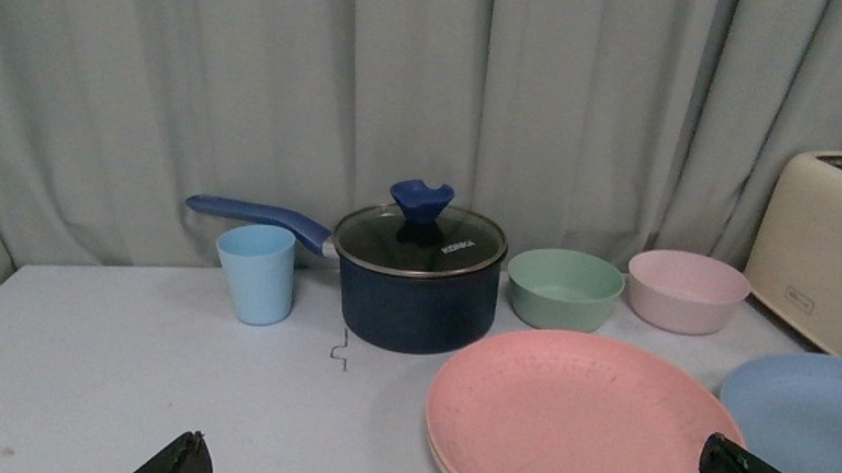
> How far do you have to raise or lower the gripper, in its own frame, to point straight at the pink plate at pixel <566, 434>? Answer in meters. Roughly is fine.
down 0.25 m
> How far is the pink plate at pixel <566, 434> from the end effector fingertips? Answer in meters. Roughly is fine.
0.39 m
